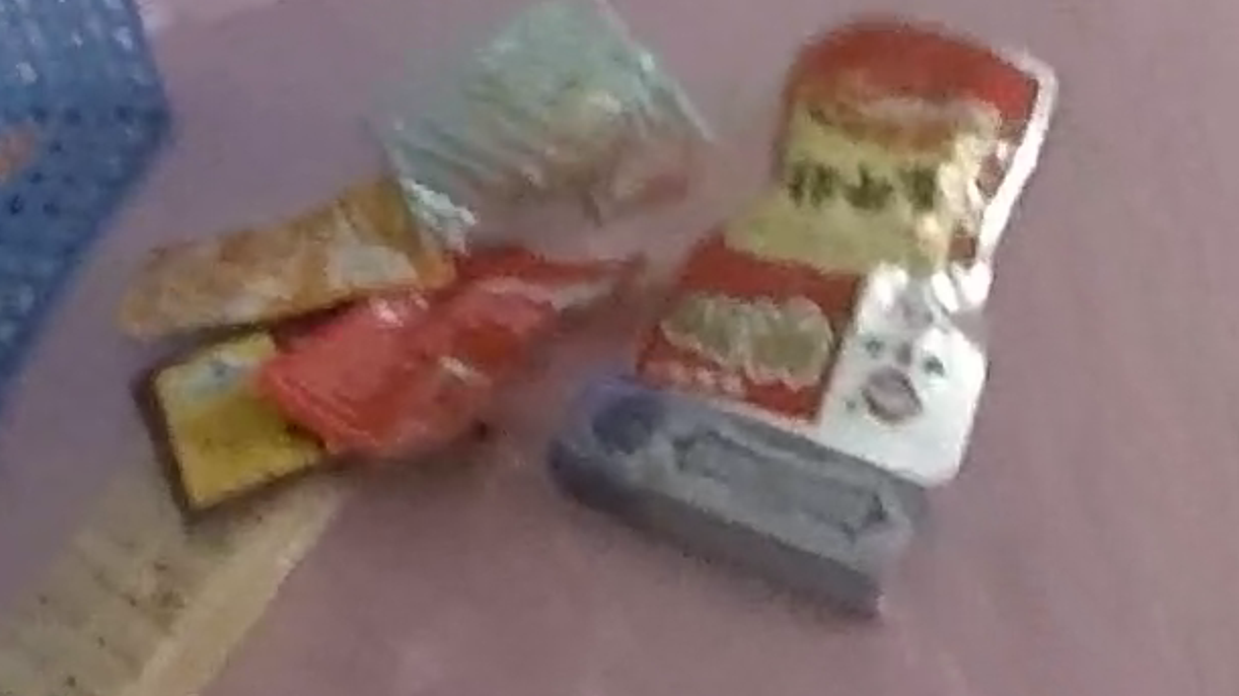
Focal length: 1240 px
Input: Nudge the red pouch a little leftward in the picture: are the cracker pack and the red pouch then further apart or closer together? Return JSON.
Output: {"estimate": "closer together"}
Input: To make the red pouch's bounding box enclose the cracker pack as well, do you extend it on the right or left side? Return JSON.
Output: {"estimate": "left"}
